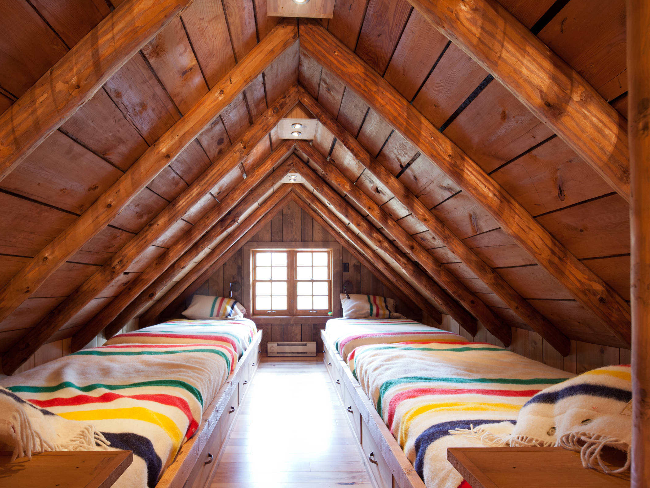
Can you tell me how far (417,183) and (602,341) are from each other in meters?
1.30

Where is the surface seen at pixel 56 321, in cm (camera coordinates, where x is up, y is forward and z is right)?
(-44, 224, -155)

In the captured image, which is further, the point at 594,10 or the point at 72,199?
the point at 72,199

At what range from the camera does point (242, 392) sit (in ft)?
11.3

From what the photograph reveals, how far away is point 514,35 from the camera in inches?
43.5

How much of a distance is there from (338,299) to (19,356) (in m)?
3.52

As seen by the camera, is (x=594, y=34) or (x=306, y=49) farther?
(x=306, y=49)

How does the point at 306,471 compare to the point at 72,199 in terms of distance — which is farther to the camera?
the point at 306,471

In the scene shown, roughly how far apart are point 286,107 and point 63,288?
1.58m

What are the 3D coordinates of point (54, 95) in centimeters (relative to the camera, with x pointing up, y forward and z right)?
(40, 106, -73)

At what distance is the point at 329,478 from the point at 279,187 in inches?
111

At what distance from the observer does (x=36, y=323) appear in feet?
7.36

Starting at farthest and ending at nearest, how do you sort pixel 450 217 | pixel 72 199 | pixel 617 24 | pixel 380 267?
pixel 380 267
pixel 450 217
pixel 72 199
pixel 617 24

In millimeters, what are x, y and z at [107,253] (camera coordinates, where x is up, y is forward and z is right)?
(-54, 2172, -1200)

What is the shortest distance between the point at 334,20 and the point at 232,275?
12.7 feet

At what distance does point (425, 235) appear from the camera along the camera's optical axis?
2.68m

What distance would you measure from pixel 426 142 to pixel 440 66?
0.31m

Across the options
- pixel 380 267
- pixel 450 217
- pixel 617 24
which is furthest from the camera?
pixel 380 267

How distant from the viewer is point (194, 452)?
1.62 m

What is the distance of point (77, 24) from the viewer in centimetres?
107

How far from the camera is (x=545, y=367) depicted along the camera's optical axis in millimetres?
2402

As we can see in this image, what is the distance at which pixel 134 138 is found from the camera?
1.57 meters

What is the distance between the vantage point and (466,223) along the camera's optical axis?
2.14m
